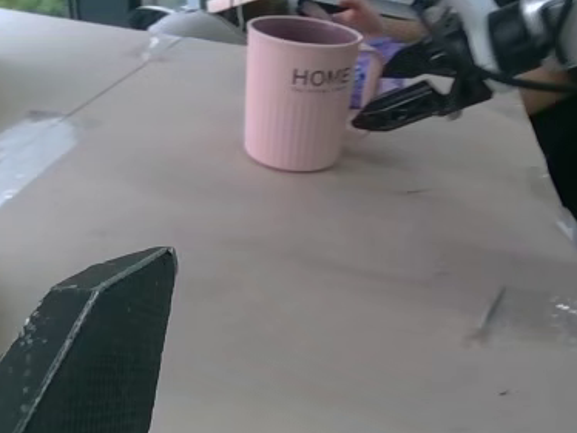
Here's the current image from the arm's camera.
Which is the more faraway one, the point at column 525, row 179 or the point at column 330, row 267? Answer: the point at column 525, row 179
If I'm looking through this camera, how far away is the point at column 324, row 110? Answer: ~0.414 meters
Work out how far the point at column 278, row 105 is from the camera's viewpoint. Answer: ~0.408 meters
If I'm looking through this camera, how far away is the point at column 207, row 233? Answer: ~0.356 meters
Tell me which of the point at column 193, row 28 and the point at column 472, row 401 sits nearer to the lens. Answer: the point at column 472, row 401
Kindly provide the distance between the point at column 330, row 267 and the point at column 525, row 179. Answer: ~0.209 meters
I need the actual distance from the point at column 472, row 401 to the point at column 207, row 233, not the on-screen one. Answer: ~0.176 meters
